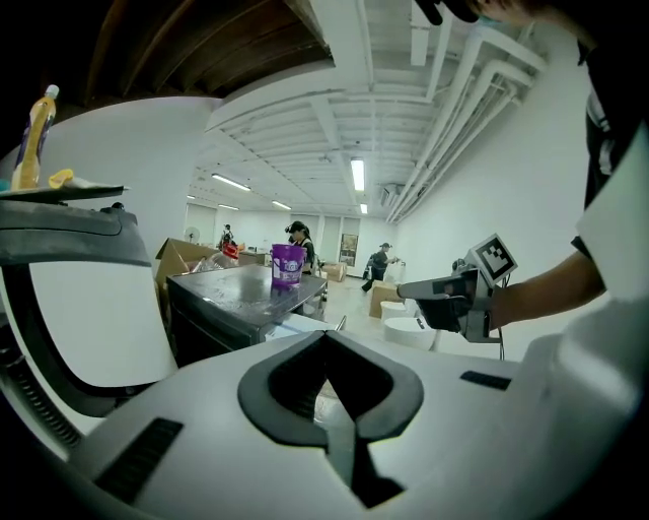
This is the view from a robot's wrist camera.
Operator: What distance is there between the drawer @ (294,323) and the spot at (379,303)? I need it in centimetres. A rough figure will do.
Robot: It comes to 277 centimetres.
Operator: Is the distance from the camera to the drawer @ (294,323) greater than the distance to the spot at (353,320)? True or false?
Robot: False
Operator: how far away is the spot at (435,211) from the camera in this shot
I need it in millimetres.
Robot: About 2203 millimetres.
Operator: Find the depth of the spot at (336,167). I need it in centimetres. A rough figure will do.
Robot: Somewhere near 283 centimetres.
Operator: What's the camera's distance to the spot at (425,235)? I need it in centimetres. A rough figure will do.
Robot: It's about 261 centimetres away.
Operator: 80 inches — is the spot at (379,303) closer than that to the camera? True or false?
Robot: False
